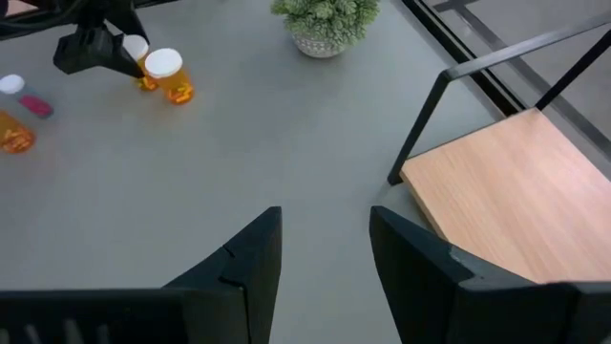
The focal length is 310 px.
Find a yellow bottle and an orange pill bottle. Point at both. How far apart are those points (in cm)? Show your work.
Yellow bottle: at (135, 42), depth ~ 41.1 cm
Orange pill bottle: at (164, 67), depth ~ 39.2 cm
Offset across the image ~ 6.3 cm
Depth offset = 41.1 - 39.2 = 1.9 cm
Straight-line distance = sqrt(offset across the image**2 + depth offset**2) = sqrt(6.3**2 + 1.9**2) = 6.6 cm
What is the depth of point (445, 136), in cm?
41.1
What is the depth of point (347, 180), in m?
0.384
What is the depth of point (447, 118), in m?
0.424
